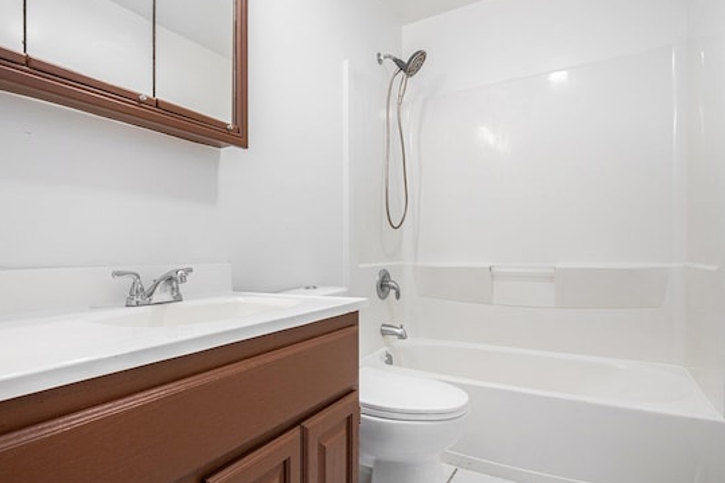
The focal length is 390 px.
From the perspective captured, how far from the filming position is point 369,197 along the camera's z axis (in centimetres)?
216

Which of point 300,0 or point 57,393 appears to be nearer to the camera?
point 57,393

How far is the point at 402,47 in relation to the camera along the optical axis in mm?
2611

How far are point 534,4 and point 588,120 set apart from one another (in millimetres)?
744

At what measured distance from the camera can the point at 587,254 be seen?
2041 mm

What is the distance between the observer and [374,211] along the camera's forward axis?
2.21 metres

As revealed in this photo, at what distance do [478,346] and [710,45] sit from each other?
66.6 inches

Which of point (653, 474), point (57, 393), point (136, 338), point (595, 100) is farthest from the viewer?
point (595, 100)

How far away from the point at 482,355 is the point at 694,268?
1057mm

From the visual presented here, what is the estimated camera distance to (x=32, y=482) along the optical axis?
415mm

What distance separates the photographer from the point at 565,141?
6.94 ft

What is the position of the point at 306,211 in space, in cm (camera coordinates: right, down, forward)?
(-25, -13, 171)

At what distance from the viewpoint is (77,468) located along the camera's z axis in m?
0.45

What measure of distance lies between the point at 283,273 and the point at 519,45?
6.21 feet

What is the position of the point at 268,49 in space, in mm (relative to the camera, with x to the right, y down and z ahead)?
(-370, -753, 1528)

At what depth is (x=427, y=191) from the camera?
98.6 inches

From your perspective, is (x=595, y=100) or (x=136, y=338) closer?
(x=136, y=338)

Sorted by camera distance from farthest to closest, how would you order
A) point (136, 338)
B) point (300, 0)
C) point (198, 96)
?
point (300, 0) → point (198, 96) → point (136, 338)

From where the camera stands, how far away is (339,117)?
6.39ft

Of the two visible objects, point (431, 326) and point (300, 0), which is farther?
point (431, 326)

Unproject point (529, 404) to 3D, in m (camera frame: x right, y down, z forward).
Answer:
(0.69, 0.67, 1.59)

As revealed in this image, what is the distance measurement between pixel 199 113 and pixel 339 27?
3.61 ft

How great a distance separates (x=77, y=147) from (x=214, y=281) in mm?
514
